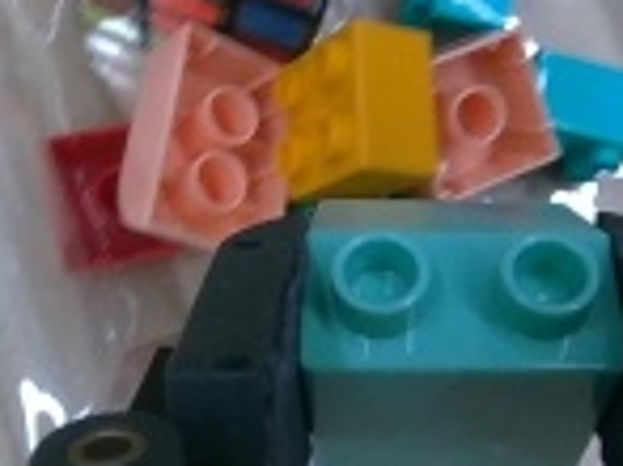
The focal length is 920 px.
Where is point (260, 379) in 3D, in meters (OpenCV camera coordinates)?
(-0.004, 0.011, 0.072)

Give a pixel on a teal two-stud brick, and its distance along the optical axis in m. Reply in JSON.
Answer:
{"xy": [455, 332], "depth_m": 0.089}

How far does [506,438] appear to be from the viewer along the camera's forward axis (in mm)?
94

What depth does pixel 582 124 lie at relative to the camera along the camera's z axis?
0.719 feet

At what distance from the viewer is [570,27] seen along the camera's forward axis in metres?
0.255

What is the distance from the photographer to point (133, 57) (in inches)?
9.44

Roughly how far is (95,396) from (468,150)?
10.9 centimetres

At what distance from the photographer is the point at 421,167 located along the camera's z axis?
0.186 meters

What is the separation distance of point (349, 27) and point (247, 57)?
0.028 meters

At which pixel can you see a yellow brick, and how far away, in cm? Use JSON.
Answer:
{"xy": [358, 112], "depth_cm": 18.4}

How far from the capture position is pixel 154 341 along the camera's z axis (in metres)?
0.233

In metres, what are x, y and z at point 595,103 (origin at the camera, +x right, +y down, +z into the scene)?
(0.070, -0.032, 0.221)

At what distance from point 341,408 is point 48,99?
0.168m

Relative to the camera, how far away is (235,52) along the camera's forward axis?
0.672 feet

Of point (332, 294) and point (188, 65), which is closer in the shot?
point (332, 294)

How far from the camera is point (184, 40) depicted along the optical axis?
0.200 metres

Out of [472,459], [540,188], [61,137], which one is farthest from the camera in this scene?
[540,188]

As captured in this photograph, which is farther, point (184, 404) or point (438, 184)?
point (438, 184)

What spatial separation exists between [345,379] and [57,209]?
16.0 cm
